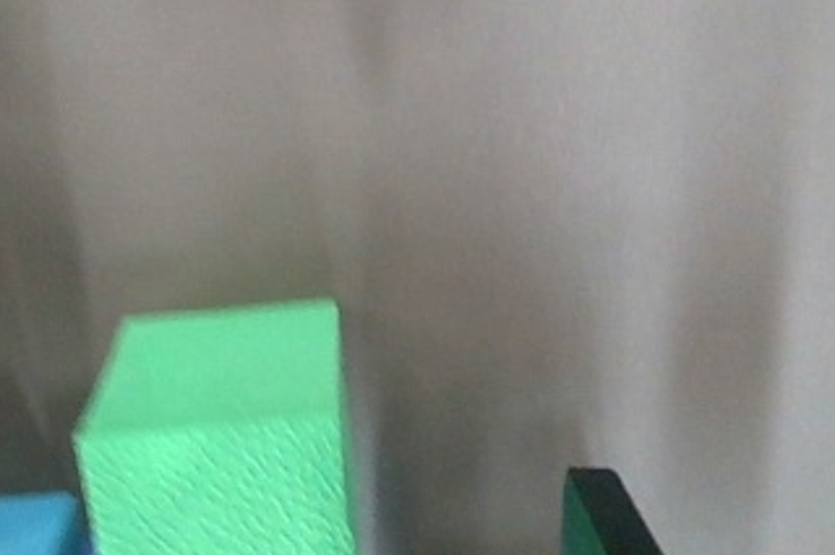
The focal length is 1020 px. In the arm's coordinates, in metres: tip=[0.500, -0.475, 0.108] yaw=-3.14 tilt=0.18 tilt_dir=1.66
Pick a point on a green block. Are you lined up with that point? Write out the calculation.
Green block: pixel (212, 431)
Going straight down, the gripper lands at: (284, 261)
Error right in the picture ≈ -0.014 m
Error up in the picture ≈ -0.016 m
Picture right, in the arm's axes = (cos(yaw), sin(yaw)) = (cos(-3.14), sin(-3.14)) = (-1.000, -0.002)
Picture up, in the arm's axes = (-sin(yaw), cos(yaw)) = (0.002, -1.000)
Move = error right × picture right + error up × picture up = -0.014 × (-1.000, -0.002) + (-0.016) × (0.002, -1.000) = (0.014, 0.016) m
Target = tip + move = (0.500, -0.475) + (0.014, 0.016) = (0.514, -0.459) m
Distance to move = √(0.014² + 0.016²) = 0.021 m
Lined up (within 0.02 m)? 0.021 ≥ 0.02, so no
